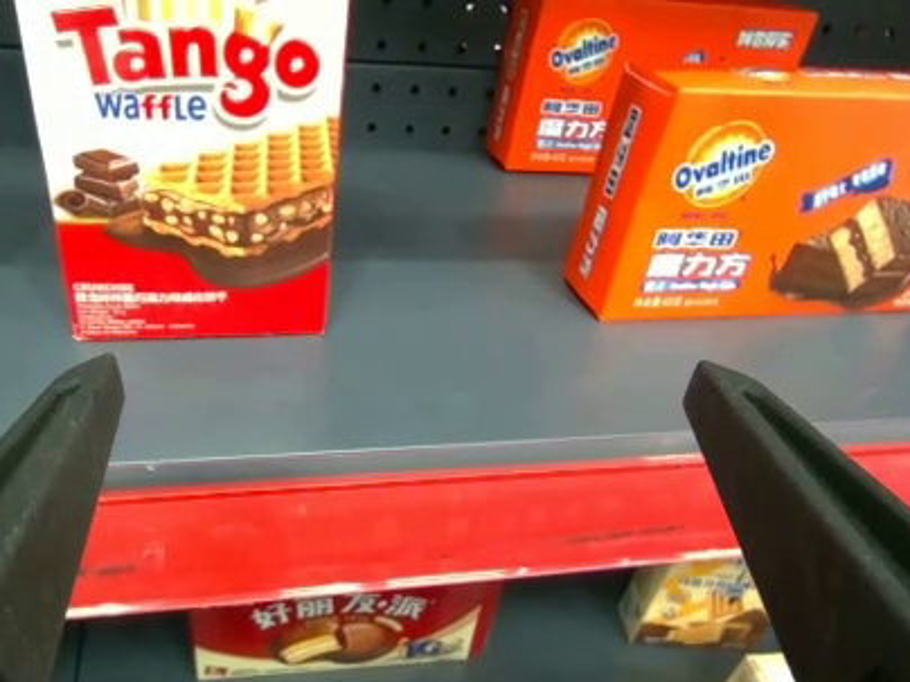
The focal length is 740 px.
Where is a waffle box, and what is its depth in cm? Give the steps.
Location: (192, 156)
Endpoints: (46, 171), (338, 171)
Size in the image = 338 − 46 = 292 px
Physical size ≈ 10.6 cm
Distance = focal length × physical size / size in the image = 740 × 10.6 / 292 = 26.9 cm
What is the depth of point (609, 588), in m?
0.768
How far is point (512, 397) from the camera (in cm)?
28.7
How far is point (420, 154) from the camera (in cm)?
51.5
